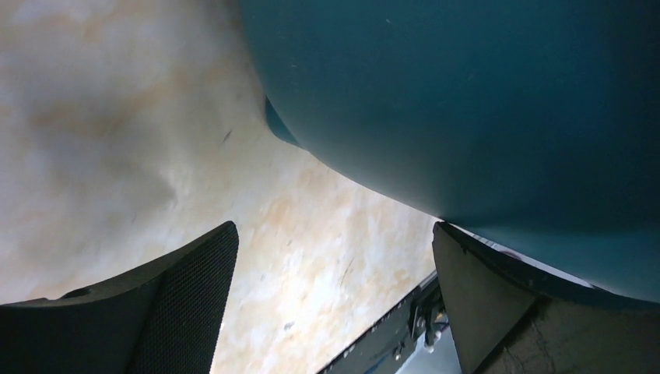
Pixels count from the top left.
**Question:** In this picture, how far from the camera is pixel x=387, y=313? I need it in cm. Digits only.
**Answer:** 39.4

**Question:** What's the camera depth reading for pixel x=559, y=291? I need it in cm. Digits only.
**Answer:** 7.4

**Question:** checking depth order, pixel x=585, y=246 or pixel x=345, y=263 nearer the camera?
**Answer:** pixel x=585, y=246

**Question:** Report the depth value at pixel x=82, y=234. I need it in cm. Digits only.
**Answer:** 13.5

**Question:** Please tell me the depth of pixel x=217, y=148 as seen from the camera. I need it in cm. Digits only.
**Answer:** 17.0

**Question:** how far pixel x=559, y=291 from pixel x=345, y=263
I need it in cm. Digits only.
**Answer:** 22.6

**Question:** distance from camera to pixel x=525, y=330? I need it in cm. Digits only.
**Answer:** 7.6

